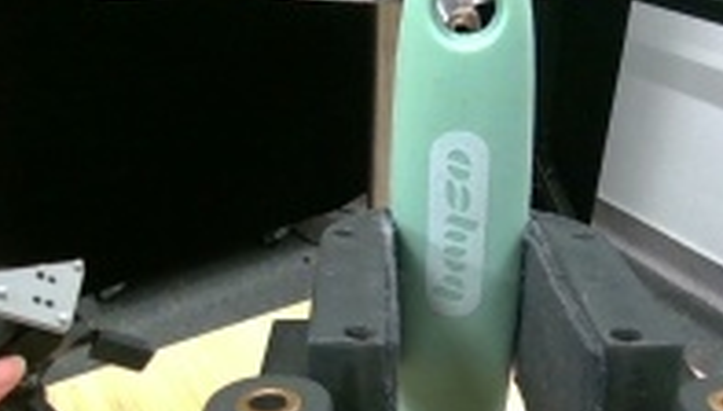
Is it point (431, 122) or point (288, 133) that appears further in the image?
point (288, 133)

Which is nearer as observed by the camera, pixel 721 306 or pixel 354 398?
pixel 354 398

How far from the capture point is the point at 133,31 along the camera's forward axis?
1.445 metres

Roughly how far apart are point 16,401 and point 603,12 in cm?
132.2

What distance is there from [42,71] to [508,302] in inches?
56.04

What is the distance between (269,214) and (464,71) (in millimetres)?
1697

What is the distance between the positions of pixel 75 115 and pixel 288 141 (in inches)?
17.61

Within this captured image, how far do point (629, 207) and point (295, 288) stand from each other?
81.7 cm

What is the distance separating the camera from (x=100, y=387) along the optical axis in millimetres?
635

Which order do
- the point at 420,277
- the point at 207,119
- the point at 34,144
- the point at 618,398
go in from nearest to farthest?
the point at 618,398, the point at 420,277, the point at 34,144, the point at 207,119

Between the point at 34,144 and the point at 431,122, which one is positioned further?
the point at 34,144

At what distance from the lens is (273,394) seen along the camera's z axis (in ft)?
0.230

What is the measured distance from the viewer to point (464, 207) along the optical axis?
9.6 cm

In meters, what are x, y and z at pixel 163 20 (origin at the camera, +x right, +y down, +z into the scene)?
(-0.356, -0.335, 1.464)

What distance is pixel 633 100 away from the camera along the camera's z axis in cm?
180.2

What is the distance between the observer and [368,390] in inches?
2.94

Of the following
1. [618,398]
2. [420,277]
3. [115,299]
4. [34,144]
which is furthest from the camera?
[115,299]

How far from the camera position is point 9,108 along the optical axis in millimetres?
1387

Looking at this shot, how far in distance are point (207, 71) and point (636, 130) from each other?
37.97 inches

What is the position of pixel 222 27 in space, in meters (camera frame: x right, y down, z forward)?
(-0.262, -0.337, 1.531)

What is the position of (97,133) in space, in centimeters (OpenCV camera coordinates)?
(-48.4, -13.1, 148.7)

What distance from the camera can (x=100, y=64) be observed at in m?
1.439

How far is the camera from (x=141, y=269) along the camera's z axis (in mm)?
1661
